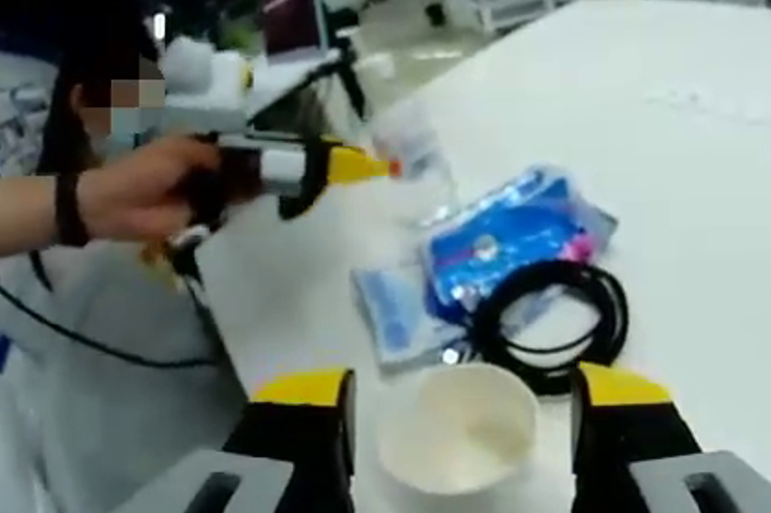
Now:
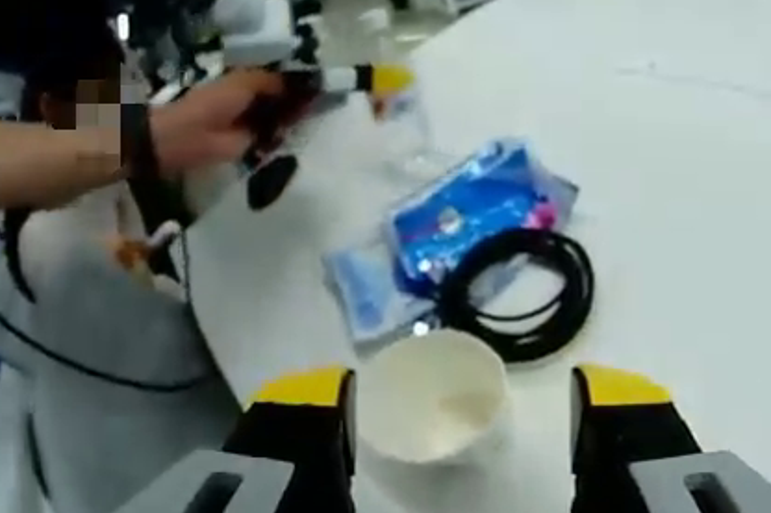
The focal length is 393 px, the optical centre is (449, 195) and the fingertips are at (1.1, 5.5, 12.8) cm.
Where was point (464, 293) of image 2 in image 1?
[496, 322]
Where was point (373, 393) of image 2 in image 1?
[395, 419]
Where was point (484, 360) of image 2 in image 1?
[513, 392]
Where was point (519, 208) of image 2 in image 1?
[556, 238]
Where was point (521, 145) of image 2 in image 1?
[562, 175]
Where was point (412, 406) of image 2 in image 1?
[435, 436]
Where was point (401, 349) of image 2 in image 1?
[428, 375]
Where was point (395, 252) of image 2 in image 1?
[428, 276]
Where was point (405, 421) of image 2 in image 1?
[426, 451]
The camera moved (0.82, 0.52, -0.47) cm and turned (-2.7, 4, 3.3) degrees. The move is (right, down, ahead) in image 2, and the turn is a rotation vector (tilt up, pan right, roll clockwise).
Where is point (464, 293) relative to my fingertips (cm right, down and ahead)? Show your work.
Match in image 1: (496, 322)
Lens distortion: too large to triangulate
Estimated depth ≈ 26.7 cm
Right of the camera = (x − centre x) × depth ÷ focal length = (464 − 449) × 26.7 ÷ 393 = 1.0 cm
Down from the camera = (y − centre y) × depth ÷ focal length = (293 − 195) × 26.7 ÷ 393 = 6.7 cm
Offset = (right, down, depth) − fingertips = (1.0, 6.7, 26.7) − (1.1, 5.5, 12.8) = (-0.1, 1.2, 13.9) cm
Would closing now pinch that exact spot? no
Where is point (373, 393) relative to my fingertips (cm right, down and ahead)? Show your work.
Match in image 1: (395, 419)
Lens distortion: too large to triangulate
Estimated depth ≈ 17.7 cm
Right of the camera ≈ -3.8 cm
Down from the camera ≈ 10.0 cm
Offset = (right, down, depth) − fingertips = (-3.8, 10.0, 17.7) − (1.1, 5.5, 12.8) = (-4.9, 4.5, 4.9) cm
Would closing now pinch that exact spot? no
